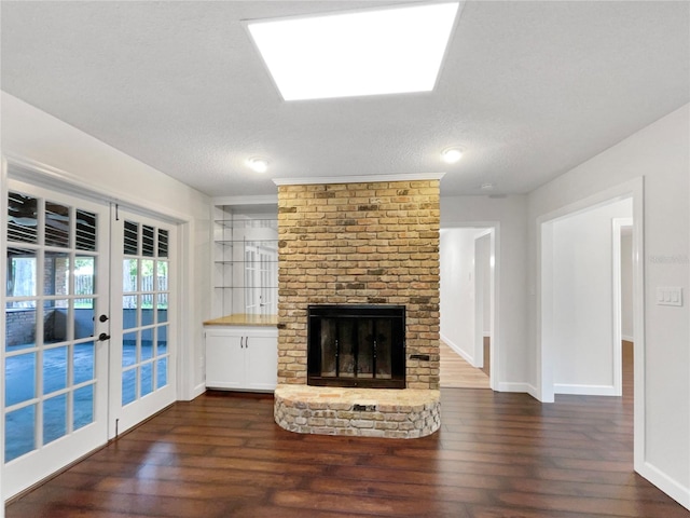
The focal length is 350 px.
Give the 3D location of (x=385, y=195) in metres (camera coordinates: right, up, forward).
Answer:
(0.41, 0.64, 3.52)

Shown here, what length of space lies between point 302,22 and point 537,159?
7.84 feet

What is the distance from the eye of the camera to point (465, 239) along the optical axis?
237 inches

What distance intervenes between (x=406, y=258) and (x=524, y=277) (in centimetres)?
170

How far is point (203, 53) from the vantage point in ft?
5.18

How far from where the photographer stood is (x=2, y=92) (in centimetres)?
188

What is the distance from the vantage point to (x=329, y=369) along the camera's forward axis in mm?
3580

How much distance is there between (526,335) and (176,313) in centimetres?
402

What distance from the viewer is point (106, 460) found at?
255 cm

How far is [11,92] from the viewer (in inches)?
74.4

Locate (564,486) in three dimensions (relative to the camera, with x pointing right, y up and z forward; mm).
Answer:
(1421, -1470, 2242)

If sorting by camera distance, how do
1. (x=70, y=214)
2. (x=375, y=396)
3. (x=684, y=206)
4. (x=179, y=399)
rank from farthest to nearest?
(x=179, y=399)
(x=375, y=396)
(x=70, y=214)
(x=684, y=206)

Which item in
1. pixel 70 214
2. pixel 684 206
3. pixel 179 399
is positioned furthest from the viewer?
pixel 179 399

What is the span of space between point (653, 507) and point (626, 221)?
301 cm

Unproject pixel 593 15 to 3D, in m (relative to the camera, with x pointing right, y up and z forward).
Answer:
(0.96, 0.94, 1.34)

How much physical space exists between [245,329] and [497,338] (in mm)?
3010

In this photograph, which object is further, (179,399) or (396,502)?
(179,399)

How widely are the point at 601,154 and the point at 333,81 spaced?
2.33 meters

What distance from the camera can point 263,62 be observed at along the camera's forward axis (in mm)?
1638

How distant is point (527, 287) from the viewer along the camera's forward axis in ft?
13.5

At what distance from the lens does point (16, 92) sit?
6.21 feet

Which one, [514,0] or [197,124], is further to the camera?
[197,124]

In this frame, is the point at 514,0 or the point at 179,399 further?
the point at 179,399
